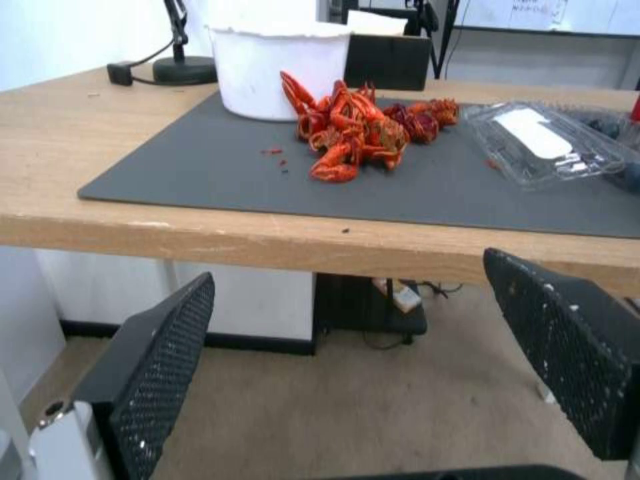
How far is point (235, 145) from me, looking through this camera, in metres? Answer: The camera is 0.379 m from point (235, 145).
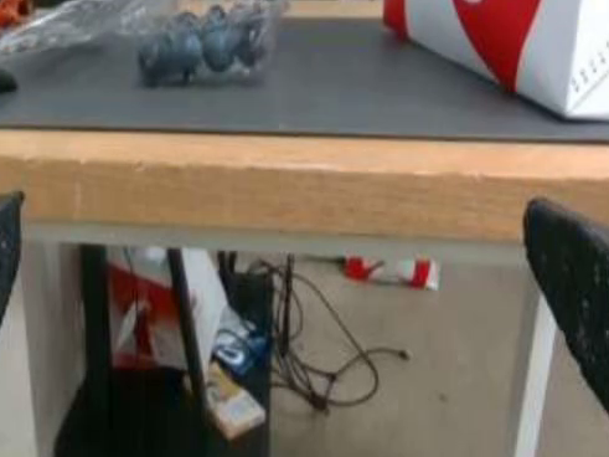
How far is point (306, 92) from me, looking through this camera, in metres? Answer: The camera is 0.337 m from point (306, 92).
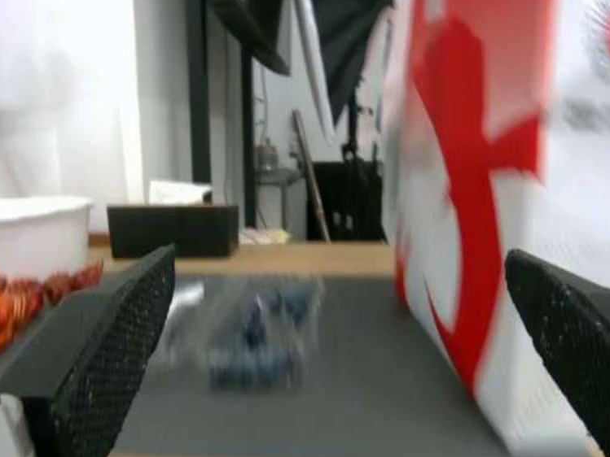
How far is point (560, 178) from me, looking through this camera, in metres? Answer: The camera is 0.225 m from point (560, 178).
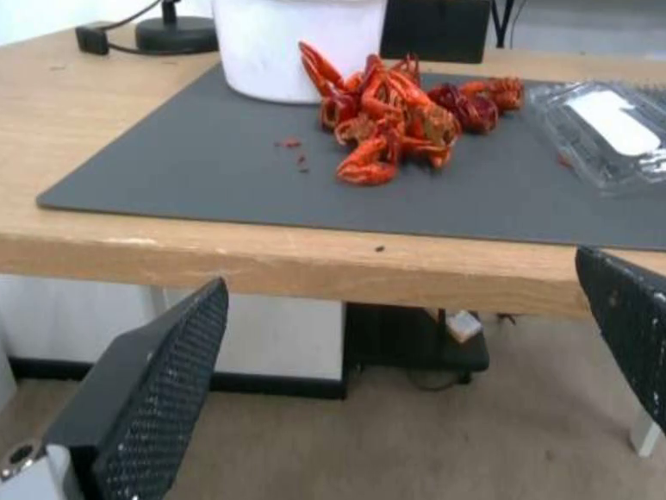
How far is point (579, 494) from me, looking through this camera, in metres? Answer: The camera is 1.000 m from point (579, 494).
